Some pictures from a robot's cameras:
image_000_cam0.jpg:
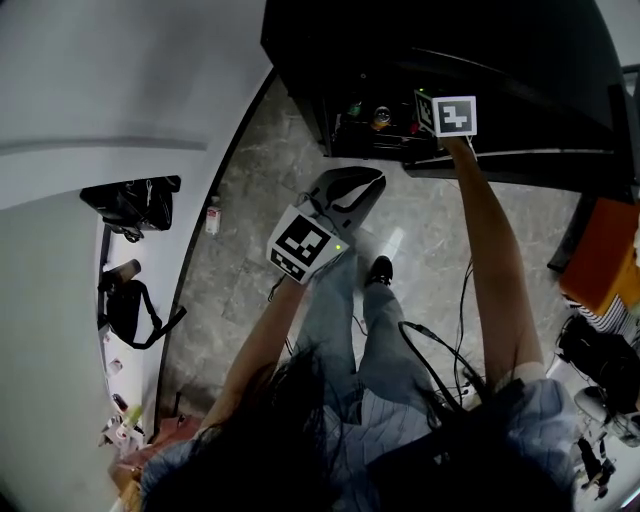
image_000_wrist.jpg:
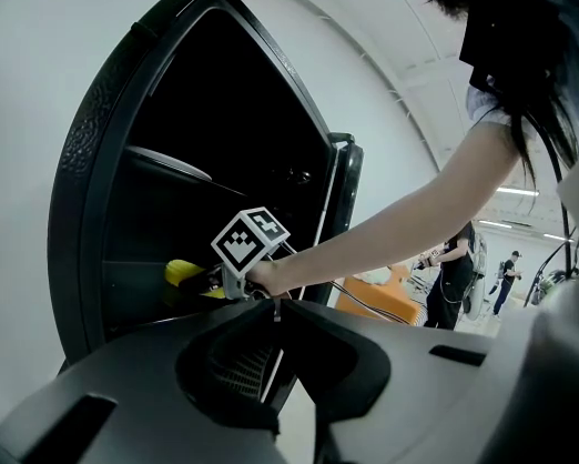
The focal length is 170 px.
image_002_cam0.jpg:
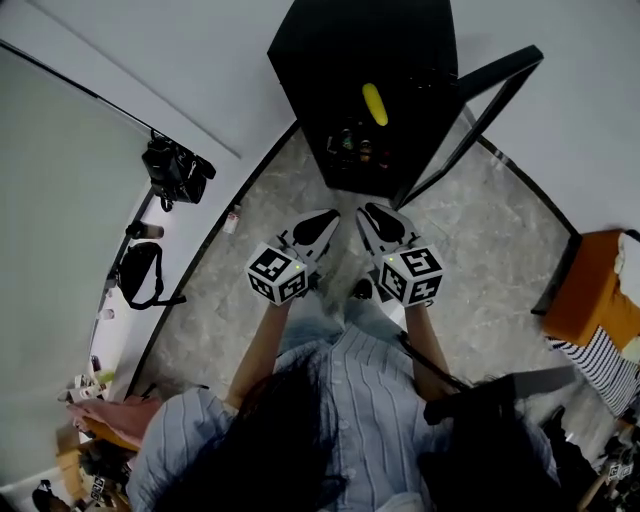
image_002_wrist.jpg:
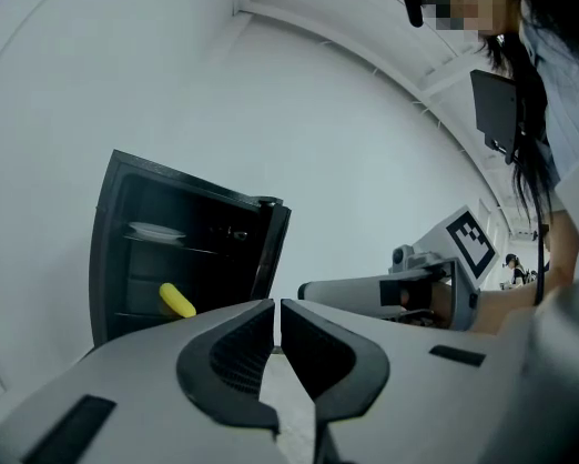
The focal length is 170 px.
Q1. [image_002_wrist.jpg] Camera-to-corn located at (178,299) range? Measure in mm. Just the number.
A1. 433

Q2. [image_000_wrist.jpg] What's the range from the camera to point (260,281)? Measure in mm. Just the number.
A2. 236

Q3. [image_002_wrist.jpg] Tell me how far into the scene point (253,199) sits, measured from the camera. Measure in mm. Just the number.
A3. 414

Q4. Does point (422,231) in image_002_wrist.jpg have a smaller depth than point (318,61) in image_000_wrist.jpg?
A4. No

